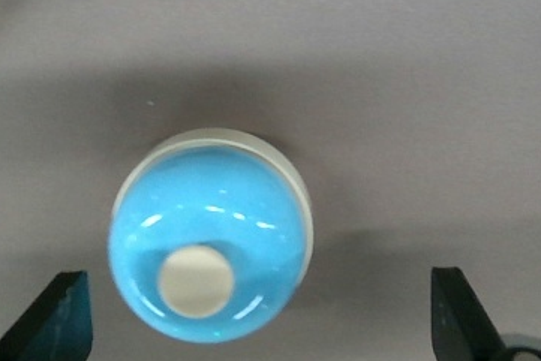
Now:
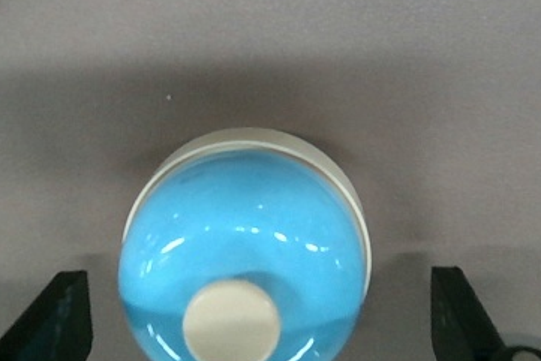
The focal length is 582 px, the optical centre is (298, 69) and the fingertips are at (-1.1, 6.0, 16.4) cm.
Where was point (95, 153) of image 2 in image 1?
[91, 147]
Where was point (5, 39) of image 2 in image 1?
[17, 54]
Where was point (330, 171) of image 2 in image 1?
[280, 164]
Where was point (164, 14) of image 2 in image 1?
[147, 35]
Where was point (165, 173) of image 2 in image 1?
[147, 163]
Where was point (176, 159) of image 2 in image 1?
[156, 152]
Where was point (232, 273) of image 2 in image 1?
[198, 241]
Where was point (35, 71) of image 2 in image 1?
[41, 80]
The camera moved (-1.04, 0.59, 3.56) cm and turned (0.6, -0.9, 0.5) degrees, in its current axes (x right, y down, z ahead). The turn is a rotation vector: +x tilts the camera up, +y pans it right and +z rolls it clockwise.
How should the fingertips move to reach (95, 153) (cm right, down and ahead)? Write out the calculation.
Same point in image 1: (91, 147)
Lens distortion: small
Without the rotation = (91, 147) rotated by (-0.6, 0.9, -0.5) degrees = (102, 155)
Parallax in x = 102 - 95 = 7 px, too small to triangulate
Depth by eye: about 15.4 cm
Right of the camera = (x - centre x) * depth / focal length = (95 - 298) * 15.4 / 582 = -5.4 cm
Down from the camera = (y - centre y) * depth / focal length = (153 - 69) * 15.4 / 582 = 2.2 cm
From the fingertips = (right, down, depth) - fingertips = (-5.4, 2.2, 15.4) - (-1.1, 6.0, 16.4) = (-4.3, -3.8, -1.0) cm
Between the fingers? no
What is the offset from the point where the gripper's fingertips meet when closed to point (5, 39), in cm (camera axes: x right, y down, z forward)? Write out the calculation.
Same point in image 1: (17, 54)
Lens distortion: small
Without the rotation = (17, 54) rotated by (-0.6, 0.9, -0.5) degrees = (28, 63)
Parallax in y = 63 - 39 = 24 px
Pixels from centre = 63 - 69 = -6 px
Depth = (focal length * move down - pixels from centre * move ahead) / parallax = (582 * 0.59 - (-6) * 3.56) / 24 = (343.38 - (-21.36)) / 24 = 364.74 / 24 = 15.2 cm
Right of the camera = (x - centre x) * depth / focal length = (5 - 298) * 15.2 / 582 = -7.7 cm
Down from the camera = (y - centre y) * depth / focal length = (39 - 69) * 15.2 / 582 = -0.8 cm
From the fingertips = (right, down, depth) - fingertips = (-7.7, -0.8, 15.2) - (-1.1, 6.0, 16.4) = (-6.6, -6.8, -1.2) cm
Between the fingers? no
